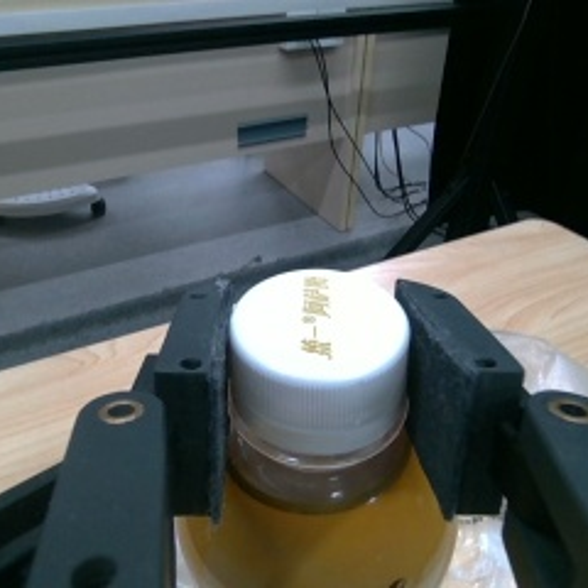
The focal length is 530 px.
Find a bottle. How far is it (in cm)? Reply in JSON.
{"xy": [331, 520], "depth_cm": 8.7}
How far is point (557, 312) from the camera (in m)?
0.457
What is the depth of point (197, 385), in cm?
7.3
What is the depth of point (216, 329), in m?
0.087
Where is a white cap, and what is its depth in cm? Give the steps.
Position in the image: (319, 324)
Endpoints: (231, 362), (405, 362)
Size in the image = 405 − 231 = 174 px
Real size ≈ 2.8 cm
Depth = focal length × real size ÷ size in the image = 530 × 2.8 ÷ 174 = 8.5 cm
